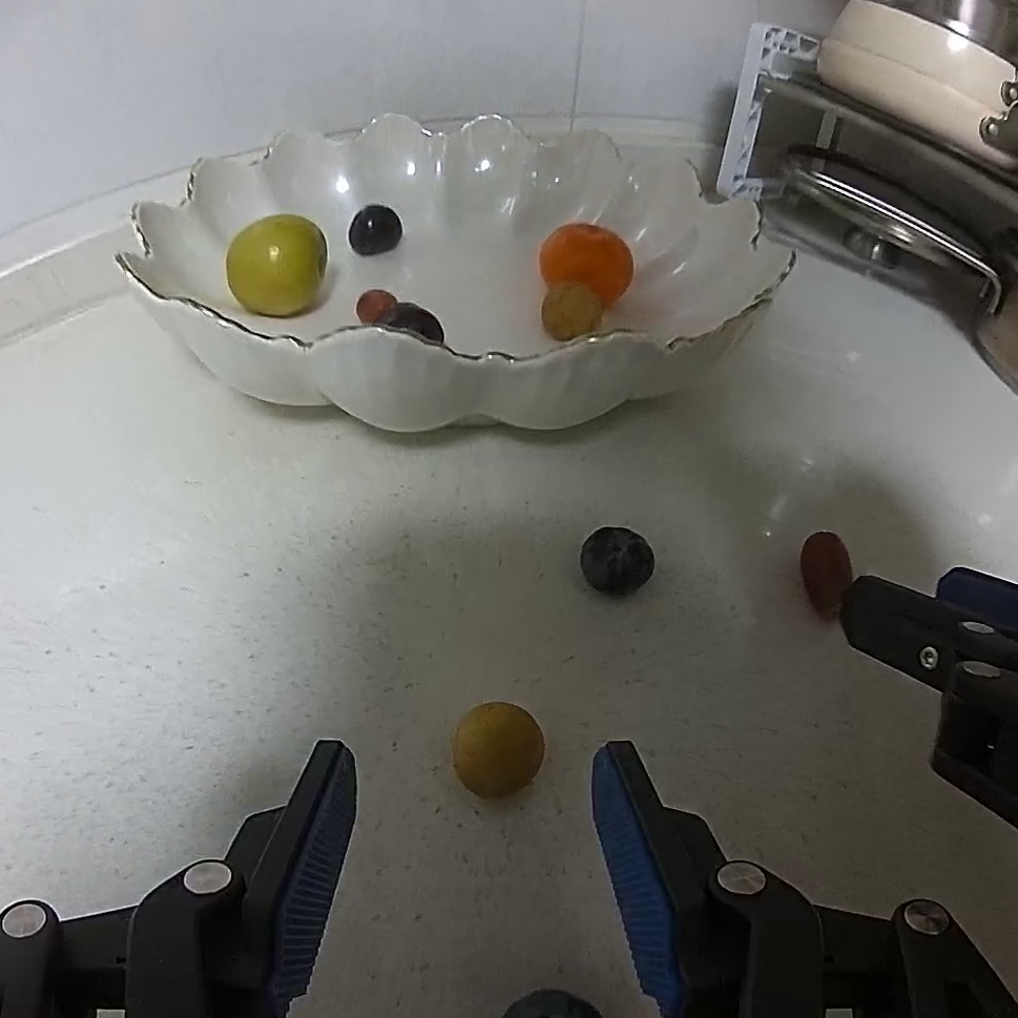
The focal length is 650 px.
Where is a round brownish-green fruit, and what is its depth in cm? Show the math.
Location: (494, 743)
Endpoints: (498, 702), (498, 797)
Size in pixels = 797 − 702 = 95 px
Physical size ≈ 2.3 cm
Distance from the camera = focal length × physical size / size in pixels = 650 × 2.3 / 95 = 15.7 cm
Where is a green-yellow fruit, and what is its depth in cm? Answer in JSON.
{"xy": [278, 260], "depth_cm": 24.3}
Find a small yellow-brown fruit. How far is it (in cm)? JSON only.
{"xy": [570, 312], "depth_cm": 25.2}
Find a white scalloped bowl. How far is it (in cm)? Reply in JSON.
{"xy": [477, 193], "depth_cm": 32.9}
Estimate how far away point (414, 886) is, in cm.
14.3
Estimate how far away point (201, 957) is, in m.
0.062
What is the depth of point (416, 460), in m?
0.229
